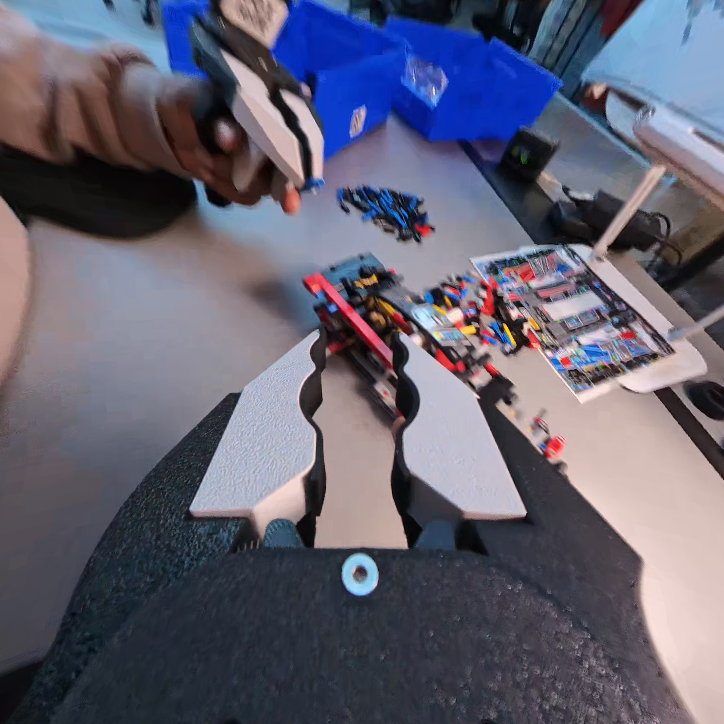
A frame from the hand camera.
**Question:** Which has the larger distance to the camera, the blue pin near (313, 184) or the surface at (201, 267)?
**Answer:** surface at (201, 267)

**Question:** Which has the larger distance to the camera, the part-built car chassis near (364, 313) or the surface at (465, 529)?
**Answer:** part-built car chassis near (364, 313)

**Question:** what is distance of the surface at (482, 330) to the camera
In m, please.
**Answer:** 0.319

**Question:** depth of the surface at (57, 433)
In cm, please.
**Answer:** 19.2

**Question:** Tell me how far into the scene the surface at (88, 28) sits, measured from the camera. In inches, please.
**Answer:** 76.8

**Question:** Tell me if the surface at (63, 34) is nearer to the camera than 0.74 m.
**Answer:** no

